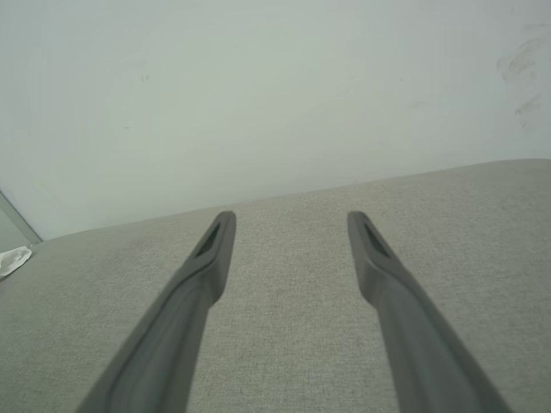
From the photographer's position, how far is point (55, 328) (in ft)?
1.11

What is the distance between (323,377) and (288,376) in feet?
0.09

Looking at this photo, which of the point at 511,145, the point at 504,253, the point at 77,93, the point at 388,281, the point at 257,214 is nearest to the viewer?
the point at 388,281

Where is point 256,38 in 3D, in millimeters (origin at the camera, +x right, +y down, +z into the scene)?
(-36, -321, 527)

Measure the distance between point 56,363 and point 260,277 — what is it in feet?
0.76

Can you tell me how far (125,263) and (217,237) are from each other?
0.40 m

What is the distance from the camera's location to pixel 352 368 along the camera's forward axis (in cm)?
21.1

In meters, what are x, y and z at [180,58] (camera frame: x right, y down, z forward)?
(-0.193, -0.303, 0.569)

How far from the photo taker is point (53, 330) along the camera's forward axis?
1.107ft

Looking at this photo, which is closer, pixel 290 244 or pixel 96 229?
pixel 290 244

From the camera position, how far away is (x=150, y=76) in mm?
598

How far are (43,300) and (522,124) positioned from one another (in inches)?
34.82

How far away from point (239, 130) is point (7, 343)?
511 millimetres

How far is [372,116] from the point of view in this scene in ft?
1.85

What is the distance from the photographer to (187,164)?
27.31 inches

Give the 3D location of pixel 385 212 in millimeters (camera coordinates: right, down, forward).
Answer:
(144, 8, 362)

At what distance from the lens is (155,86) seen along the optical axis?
0.61 meters

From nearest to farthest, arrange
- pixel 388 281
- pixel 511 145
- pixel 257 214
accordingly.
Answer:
pixel 388 281, pixel 257 214, pixel 511 145

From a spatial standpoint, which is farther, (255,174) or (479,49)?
(255,174)

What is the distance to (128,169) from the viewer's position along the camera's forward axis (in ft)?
2.41

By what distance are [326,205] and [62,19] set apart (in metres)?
0.66

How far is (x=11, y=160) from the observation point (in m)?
0.79
